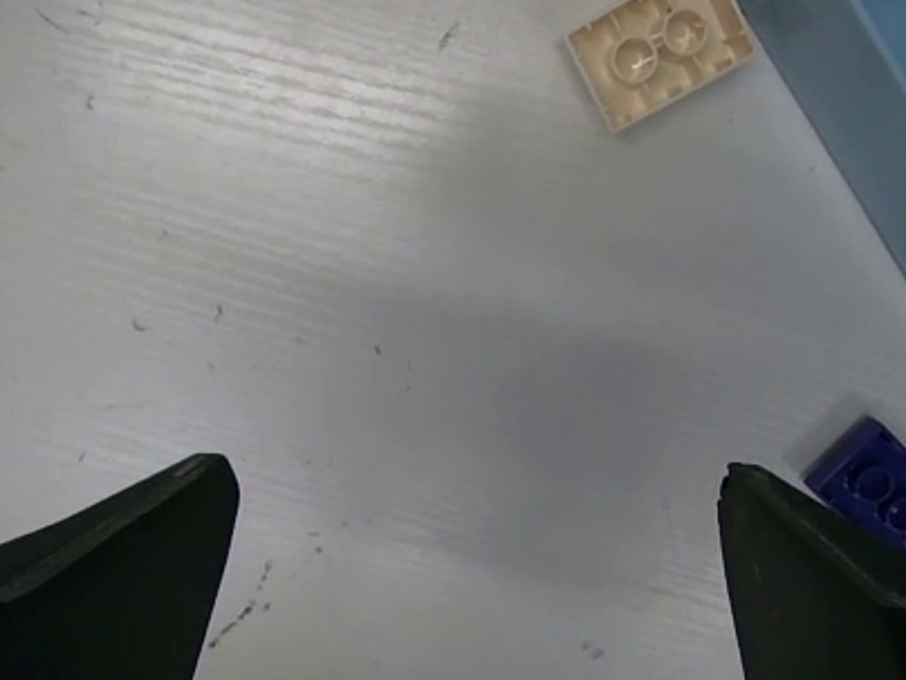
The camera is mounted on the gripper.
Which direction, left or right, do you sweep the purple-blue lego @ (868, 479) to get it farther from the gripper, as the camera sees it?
right
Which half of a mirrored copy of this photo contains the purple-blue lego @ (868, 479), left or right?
left
